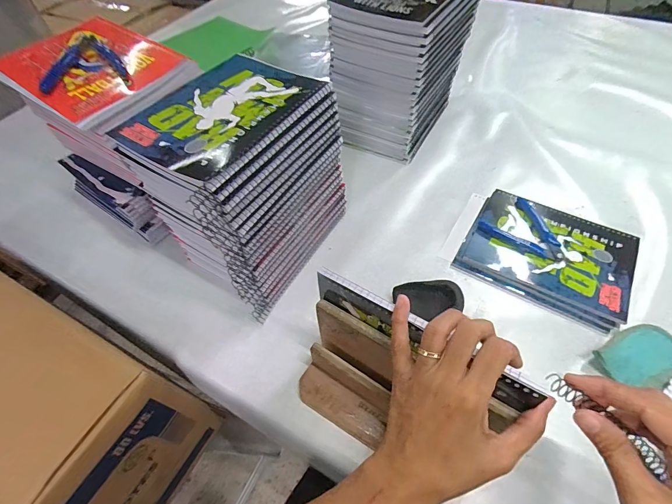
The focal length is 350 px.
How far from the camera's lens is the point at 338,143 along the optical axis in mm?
449

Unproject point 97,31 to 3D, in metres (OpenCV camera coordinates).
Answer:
(-0.301, -0.279, 0.443)

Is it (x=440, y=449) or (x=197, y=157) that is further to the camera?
(x=197, y=157)

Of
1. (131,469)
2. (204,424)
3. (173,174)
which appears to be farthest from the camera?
(204,424)

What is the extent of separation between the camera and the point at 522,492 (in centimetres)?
34.0

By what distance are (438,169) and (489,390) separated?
426 mm

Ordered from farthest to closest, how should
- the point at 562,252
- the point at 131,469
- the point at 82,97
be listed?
the point at 562,252
the point at 131,469
the point at 82,97

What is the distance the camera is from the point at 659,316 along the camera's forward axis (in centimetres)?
44.9

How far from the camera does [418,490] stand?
0.812 feet

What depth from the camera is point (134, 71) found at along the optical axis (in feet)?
1.29

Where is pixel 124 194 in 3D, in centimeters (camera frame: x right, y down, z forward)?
(-26.5, -7.3, 44.1)

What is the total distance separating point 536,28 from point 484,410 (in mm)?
920

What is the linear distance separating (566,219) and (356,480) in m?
0.45

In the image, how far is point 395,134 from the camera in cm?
57.6

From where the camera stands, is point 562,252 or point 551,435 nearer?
point 551,435

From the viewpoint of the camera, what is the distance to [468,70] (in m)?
0.73

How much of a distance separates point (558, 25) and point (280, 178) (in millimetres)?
869

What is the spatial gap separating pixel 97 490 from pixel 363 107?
0.60m

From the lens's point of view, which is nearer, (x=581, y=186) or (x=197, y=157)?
(x=197, y=157)

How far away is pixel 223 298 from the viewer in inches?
18.49

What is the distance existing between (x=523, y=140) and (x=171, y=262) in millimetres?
610

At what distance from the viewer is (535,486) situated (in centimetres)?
34.1

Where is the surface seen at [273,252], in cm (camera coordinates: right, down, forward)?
(-7.6, 0.0, 42.4)
